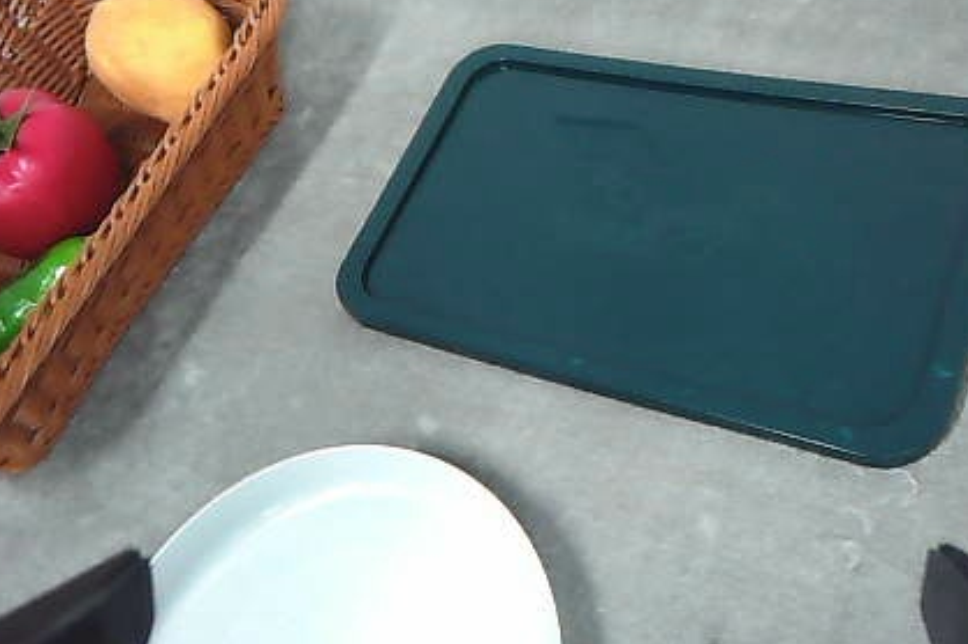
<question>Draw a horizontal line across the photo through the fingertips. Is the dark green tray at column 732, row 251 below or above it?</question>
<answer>above</answer>
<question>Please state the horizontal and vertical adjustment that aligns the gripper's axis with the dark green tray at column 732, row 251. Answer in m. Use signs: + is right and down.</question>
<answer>(+0.079, +0.052)</answer>
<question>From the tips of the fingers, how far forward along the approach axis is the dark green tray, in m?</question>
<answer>0.304</answer>
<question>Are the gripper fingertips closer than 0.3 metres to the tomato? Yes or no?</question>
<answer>no</answer>
